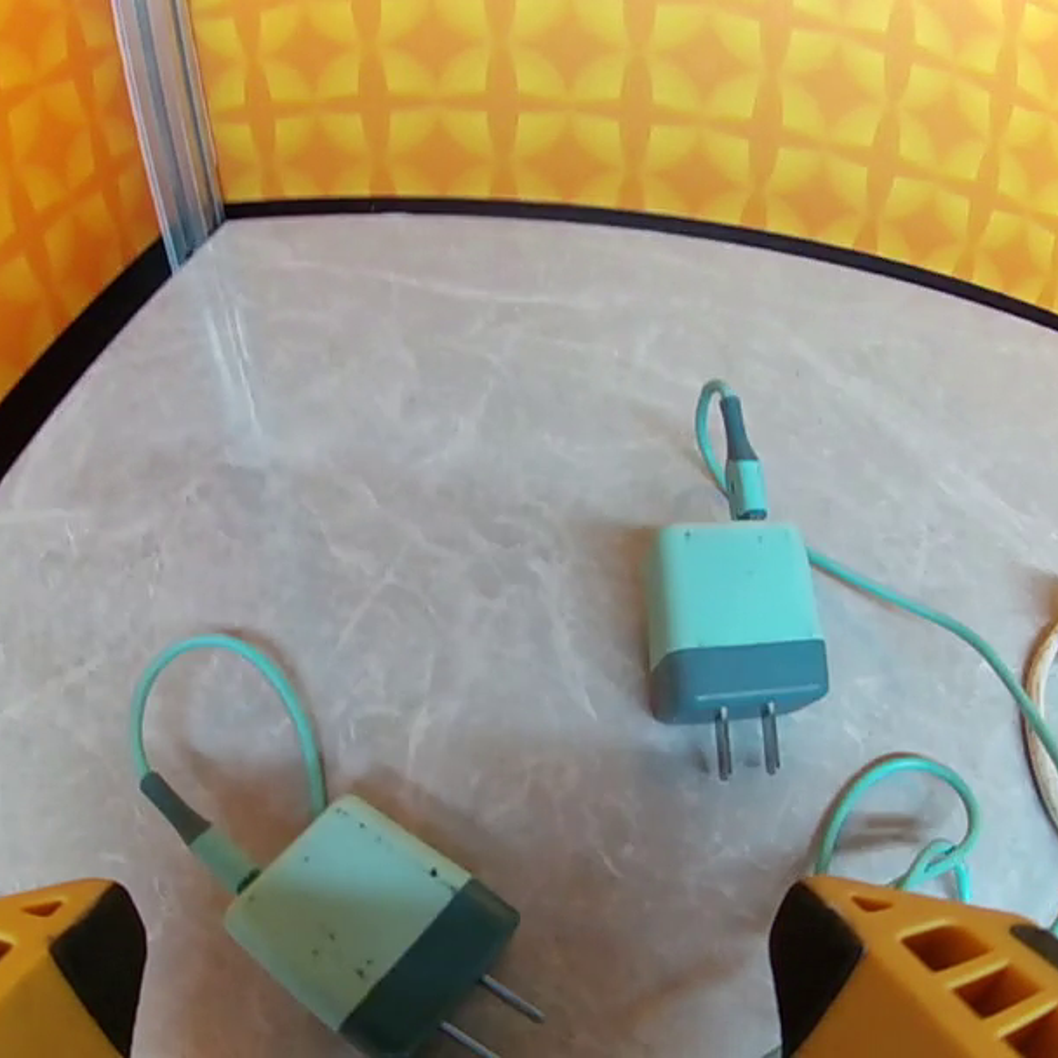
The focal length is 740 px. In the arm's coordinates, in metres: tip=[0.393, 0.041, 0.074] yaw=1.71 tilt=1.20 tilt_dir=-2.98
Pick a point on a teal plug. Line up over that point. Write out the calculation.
Teal plug: pixel (738, 651)
Spot straight below the gripper: (469, 960)
Gap right in the image ~ 0.061 m
Gap up in the image ~ 0.063 m
Image right, in the arm's axes = (cos(yaw), sin(yaw)) = (cos(1.71), sin(1.71)) = (-0.139, 0.990)
Image up, in the arm's axes = (-sin(yaw), cos(yaw)) = (-0.990, -0.139)
Move = gap right * image right + gap up * image up = 0.061 * (-0.139, 0.990) + 0.063 * (-0.990, -0.139) = (-0.071, 0.052) m
New position = tip + move = (0.393, 0.041) + (-0.071, 0.052) = (0.322, 0.093) m
Distance to move = sqrt((-0.071)**2 + 0.052**2) = 0.088 m
Lined up before the move (within 0.02 m)? 0.088 >= 0.02, so no
